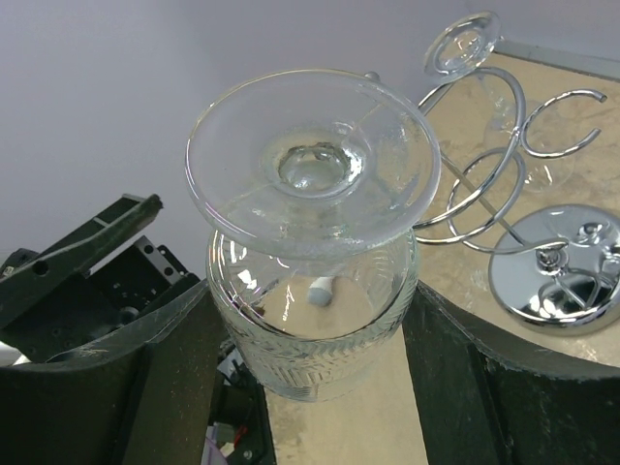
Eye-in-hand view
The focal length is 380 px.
Given the spot at pixel (143, 409) and the spot at pixel (107, 331), return the one closer to the camera. Use a full sentence.
Answer:
Measured from the camera, the closer of the spot at pixel (143, 409) and the spot at pixel (107, 331) is the spot at pixel (143, 409).
am i right that the spot at pixel (371, 445) is further from camera than the spot at pixel (416, 43)
Write 1 for yes and 0 for no.
Answer:
0
Give me the depth of the spot at pixel (491, 239). Roughly is fine. Use a full sentence.
Answer:
The camera sees the spot at pixel (491, 239) at a depth of 49 centimeters.
